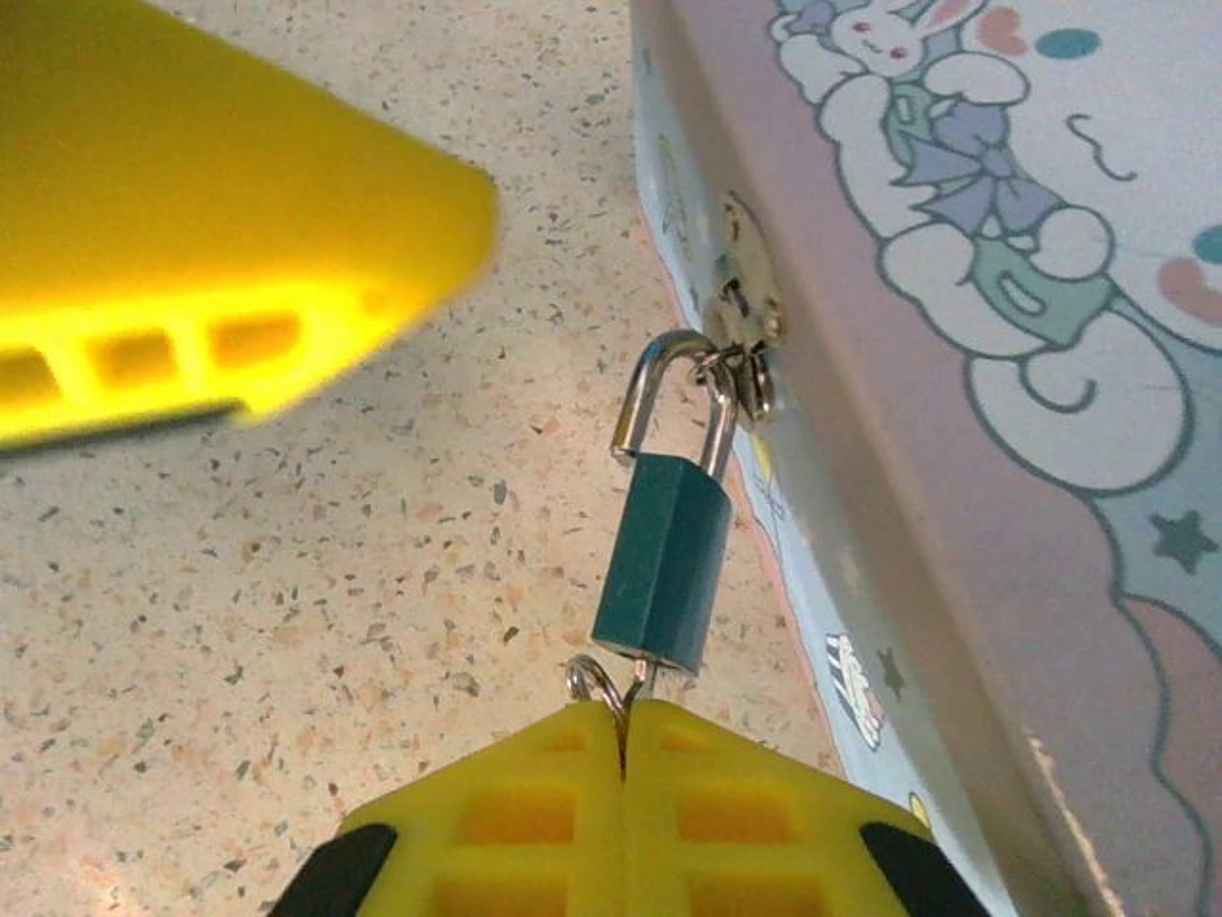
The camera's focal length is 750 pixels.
Input: Estimate the padlock's real width, not how big it looks in the image. (in centimetres)
Output: Width-wise, the padlock comes in at 1.4 centimetres.
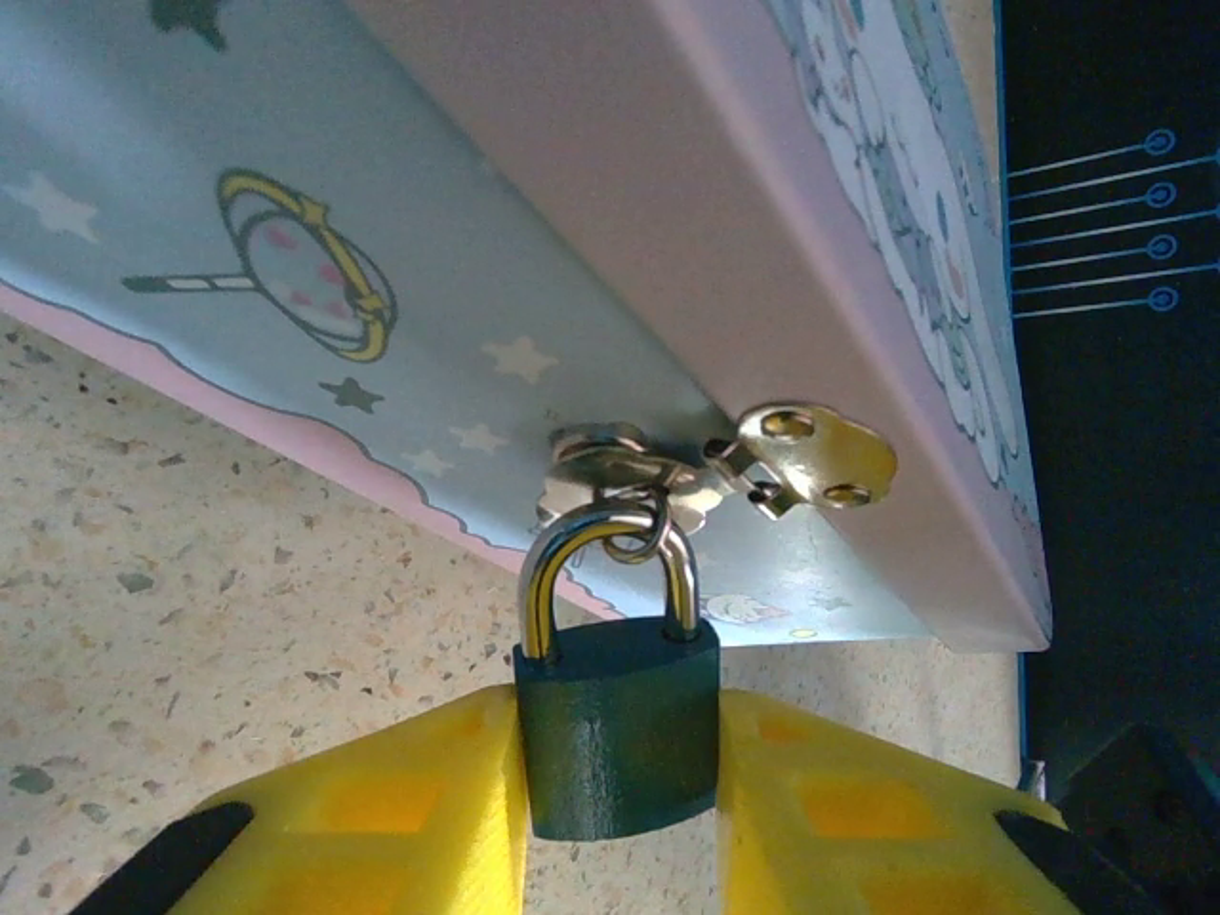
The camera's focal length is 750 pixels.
Input: Estimate the small dark padlock's real width, not how big it looks in the image. (in centimetres)
Output: Width-wise, the small dark padlock comes in at 2.4 centimetres.
